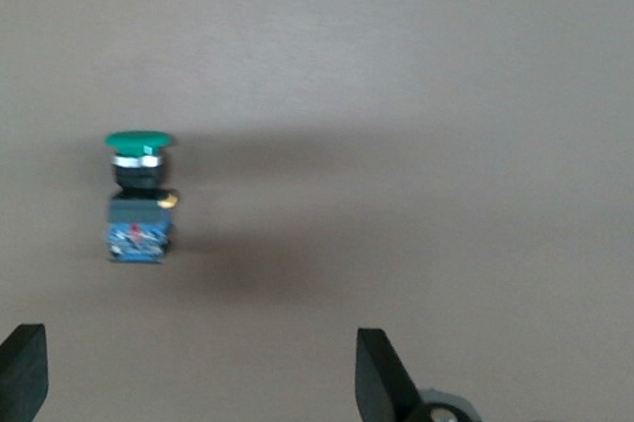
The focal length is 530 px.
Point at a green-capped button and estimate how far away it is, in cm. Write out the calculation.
Location: (130, 144)
Endpoints: (107, 144), (170, 144)
Size in the image = 170 - 107 = 63 px
Physical size: about 3.8 cm
Distance = focal length * physical size / size in the image = 530 * 3.8 / 63 = 32.0 cm
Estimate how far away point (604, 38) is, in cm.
32.1
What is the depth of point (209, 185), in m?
0.343
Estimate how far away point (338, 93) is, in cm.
33.2
